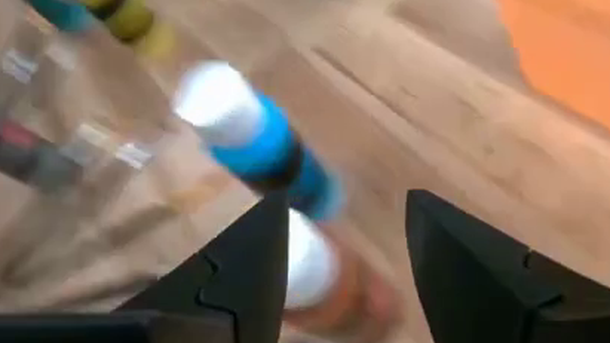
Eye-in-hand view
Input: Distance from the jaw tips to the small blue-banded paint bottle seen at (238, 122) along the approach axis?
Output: Estimated 72 mm.
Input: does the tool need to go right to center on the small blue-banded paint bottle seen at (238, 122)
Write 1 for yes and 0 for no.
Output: 0
